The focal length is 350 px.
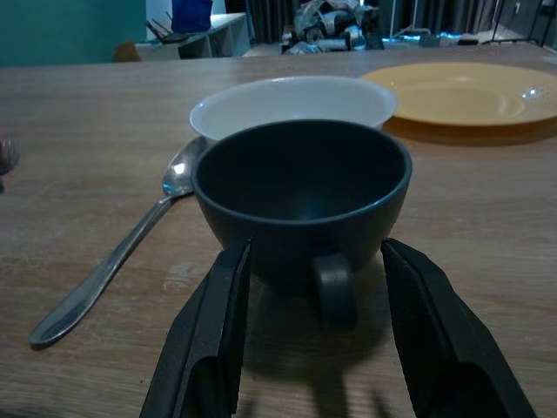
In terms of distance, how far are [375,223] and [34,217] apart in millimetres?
254

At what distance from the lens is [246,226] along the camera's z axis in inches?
4.74

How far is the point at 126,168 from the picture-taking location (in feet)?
1.042

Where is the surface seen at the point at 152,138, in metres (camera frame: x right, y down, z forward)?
(-0.132, -0.069, 0.370)

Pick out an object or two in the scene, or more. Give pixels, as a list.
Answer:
- cup (301, 202)

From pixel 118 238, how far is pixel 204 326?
185 millimetres

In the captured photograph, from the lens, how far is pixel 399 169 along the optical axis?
0.513 ft

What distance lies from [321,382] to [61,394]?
0.108 meters

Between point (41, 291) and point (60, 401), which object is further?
point (41, 291)

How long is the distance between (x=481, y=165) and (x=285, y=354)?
0.212 metres

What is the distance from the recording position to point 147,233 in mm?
229

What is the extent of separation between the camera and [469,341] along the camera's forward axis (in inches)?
2.72

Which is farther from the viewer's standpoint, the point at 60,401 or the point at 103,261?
the point at 103,261

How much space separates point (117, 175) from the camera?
0.308 metres

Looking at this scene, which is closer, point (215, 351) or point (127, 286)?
point (215, 351)

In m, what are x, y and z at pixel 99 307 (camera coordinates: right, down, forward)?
(-0.093, 0.053, 0.182)

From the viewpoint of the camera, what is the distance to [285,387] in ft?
0.463

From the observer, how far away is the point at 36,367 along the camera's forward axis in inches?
6.18
